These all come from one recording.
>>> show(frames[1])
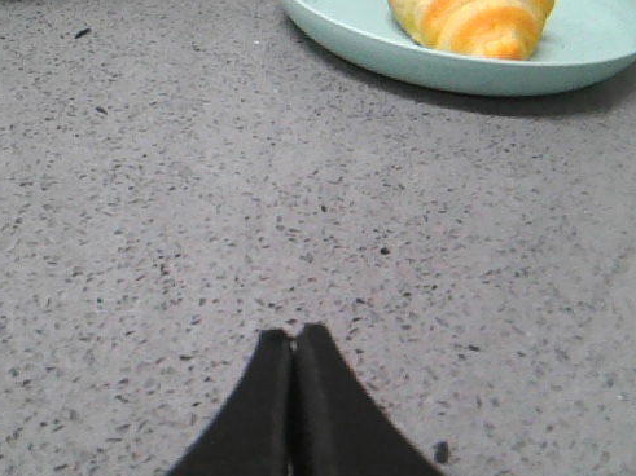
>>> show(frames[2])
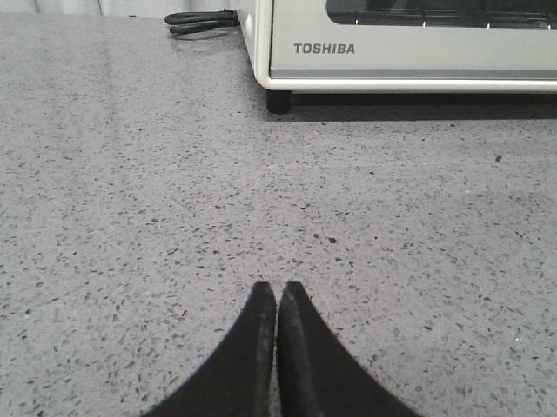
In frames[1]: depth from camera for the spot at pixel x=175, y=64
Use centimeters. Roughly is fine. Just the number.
29
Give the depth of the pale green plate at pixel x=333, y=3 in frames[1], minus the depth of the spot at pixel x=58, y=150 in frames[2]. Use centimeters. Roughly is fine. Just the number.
9
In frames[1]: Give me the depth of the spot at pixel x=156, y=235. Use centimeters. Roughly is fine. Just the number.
20
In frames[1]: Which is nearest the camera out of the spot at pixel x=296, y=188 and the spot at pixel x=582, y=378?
spot at pixel x=582, y=378
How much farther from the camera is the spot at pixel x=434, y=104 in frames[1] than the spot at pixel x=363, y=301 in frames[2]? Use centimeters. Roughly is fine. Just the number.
11
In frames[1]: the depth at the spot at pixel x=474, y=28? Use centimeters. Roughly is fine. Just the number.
28
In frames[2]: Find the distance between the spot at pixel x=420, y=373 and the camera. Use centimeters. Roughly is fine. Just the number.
15
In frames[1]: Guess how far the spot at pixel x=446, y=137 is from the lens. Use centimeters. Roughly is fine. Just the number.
26
